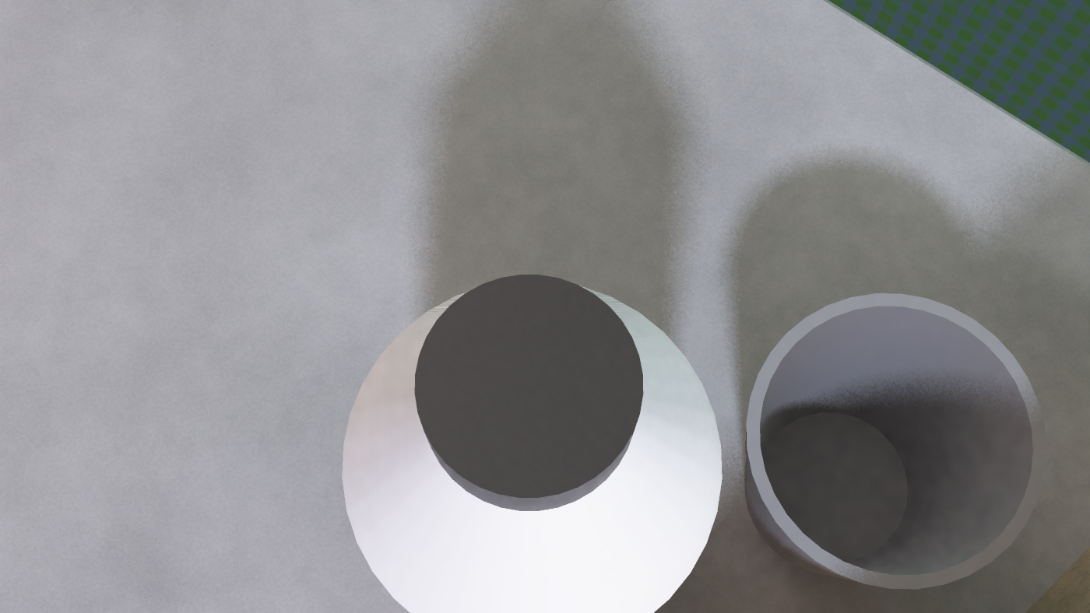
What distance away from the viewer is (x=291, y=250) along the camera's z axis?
1.354 ft

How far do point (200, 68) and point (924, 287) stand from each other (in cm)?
21.8

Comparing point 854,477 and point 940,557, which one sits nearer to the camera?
point 940,557

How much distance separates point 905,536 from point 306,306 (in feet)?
0.57

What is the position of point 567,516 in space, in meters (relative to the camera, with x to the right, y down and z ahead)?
(0.003, 0.031, 0.212)

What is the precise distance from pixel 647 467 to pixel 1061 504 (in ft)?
0.70

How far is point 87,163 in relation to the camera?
419 mm

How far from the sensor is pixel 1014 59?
69.5 centimetres

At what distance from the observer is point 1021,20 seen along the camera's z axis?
2.185 feet

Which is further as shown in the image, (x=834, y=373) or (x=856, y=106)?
(x=856, y=106)

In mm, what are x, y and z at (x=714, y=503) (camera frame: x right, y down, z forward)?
(29, 34, 248)

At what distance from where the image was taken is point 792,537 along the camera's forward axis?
31.5cm

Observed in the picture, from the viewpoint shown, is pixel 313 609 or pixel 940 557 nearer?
pixel 940 557

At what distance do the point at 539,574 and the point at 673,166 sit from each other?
21.6cm

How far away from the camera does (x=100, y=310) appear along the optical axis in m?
0.41

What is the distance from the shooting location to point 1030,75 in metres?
0.70

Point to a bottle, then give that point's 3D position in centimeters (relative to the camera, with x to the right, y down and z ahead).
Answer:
(532, 442), at (-0.2, 1.8, 18.9)

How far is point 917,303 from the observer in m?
0.33
